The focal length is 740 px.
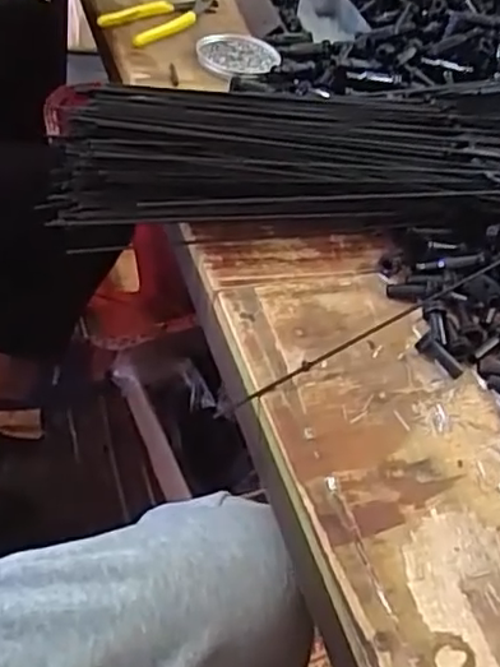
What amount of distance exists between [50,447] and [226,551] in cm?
89.1

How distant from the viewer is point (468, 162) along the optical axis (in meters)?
0.60

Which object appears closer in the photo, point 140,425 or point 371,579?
point 371,579

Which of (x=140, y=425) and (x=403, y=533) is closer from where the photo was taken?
(x=403, y=533)

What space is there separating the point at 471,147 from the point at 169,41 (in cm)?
37.7

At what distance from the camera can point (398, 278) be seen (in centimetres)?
58.1

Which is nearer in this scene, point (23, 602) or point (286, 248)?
point (23, 602)

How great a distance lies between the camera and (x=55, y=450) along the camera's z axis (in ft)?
4.28

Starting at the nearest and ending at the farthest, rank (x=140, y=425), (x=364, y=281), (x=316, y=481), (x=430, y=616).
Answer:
(x=430, y=616), (x=316, y=481), (x=364, y=281), (x=140, y=425)

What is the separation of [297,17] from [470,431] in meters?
0.58

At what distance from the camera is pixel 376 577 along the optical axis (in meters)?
0.42

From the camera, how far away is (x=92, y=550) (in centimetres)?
48.9

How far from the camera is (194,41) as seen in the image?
2.683 ft

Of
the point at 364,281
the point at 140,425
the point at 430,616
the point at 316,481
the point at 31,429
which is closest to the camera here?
the point at 430,616

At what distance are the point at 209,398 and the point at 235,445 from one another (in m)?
0.08

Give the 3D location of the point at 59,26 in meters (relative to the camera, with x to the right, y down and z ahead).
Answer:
(-0.276, -0.446, 1.049)

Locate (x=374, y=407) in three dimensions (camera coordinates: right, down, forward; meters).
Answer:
(0.083, 0.048, 0.497)

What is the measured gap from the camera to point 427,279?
58.0 centimetres

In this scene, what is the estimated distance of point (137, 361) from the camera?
1.14 m

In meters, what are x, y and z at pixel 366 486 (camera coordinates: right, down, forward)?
(0.071, 0.091, 0.455)

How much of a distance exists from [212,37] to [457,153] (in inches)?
13.75

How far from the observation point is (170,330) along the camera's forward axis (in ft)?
3.76

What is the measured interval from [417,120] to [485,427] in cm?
27.9
